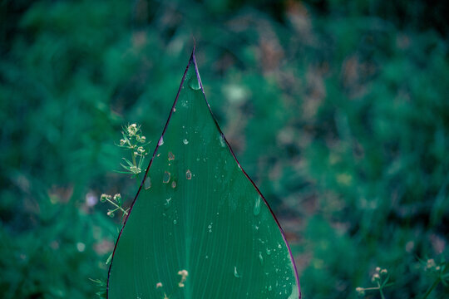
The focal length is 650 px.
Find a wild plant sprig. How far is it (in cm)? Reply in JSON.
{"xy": [135, 149], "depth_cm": 57.5}
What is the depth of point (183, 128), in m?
0.478
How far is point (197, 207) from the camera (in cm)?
48.8
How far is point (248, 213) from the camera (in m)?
0.485
